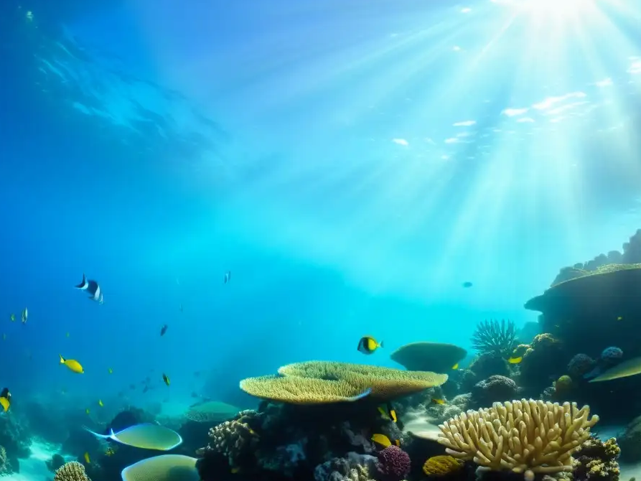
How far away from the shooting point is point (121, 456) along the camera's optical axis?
1092 centimetres

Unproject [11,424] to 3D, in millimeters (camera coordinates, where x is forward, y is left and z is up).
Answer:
(17122, 13775, -8198)

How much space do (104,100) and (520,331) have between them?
3141 centimetres

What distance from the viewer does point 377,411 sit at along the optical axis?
5.57 metres

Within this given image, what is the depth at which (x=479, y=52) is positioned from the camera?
1834cm

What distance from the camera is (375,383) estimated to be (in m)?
5.24

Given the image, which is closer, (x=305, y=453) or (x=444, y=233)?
(x=305, y=453)

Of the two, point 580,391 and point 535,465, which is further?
point 580,391

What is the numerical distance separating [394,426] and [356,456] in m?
1.02

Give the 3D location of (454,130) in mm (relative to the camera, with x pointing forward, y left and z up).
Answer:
(24631, -8919, 7371)

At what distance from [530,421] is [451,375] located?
8.69m

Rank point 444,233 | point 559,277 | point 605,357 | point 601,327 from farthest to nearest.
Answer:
point 444,233 > point 559,277 > point 601,327 > point 605,357

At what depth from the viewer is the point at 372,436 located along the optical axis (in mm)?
5264

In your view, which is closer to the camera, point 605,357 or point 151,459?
point 151,459

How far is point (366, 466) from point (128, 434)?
3.07 meters

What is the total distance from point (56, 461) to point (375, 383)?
611 inches

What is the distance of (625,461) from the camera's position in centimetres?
552

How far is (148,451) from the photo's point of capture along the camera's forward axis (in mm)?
10508

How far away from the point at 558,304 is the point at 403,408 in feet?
20.7

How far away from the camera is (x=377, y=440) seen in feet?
16.8

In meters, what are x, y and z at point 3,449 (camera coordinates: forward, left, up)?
(13.77, 11.33, -7.45)

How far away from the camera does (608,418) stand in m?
6.72

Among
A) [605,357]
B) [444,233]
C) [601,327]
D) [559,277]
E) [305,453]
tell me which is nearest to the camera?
[305,453]
